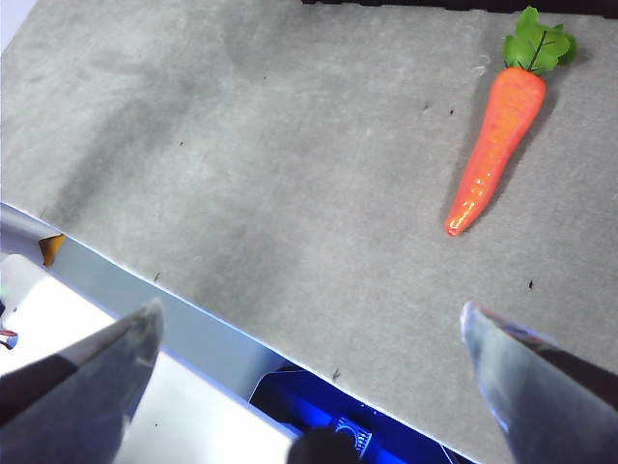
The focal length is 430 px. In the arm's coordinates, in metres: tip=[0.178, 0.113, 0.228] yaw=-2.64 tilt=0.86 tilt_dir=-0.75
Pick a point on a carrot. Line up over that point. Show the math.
Carrot: pixel (539, 47)
Where the gripper would land: (416, 384)
Offset right in the picture ≈ 0.120 m
Offset up in the picture ≈ 0.234 m
Picture right, in the arm's axes = (cos(yaw), sin(yaw)) = (cos(-2.64), sin(-2.64)) = (-0.877, -0.481)
Picture up, in the arm's axes = (-sin(yaw), cos(yaw)) = (0.481, -0.877)
Move = offset right · picture right + offset up · picture up = 0.120 · (-0.877, -0.481) + 0.234 · (0.481, -0.877) = (0.007, -0.263) m
Target = tip + move = (0.178, 0.113) + (0.007, -0.263) = (0.185, -0.150) m
Distance to move = √(0.007² + (-0.263)²) = 0.263 m
Lined up before moving (within 0.02 m)? 0.263 ≥ 0.02, so no
